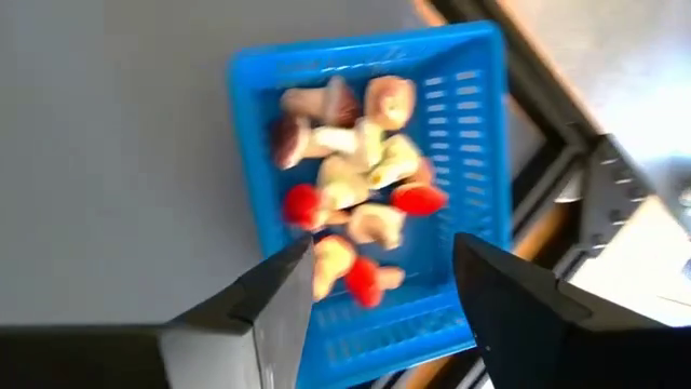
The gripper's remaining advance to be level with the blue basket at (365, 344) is 5 cm.
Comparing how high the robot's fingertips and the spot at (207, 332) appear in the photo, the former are higher.
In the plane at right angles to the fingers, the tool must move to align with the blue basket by 0 cm to the left and 8 cm down.
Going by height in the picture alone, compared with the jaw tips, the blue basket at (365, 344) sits lower.
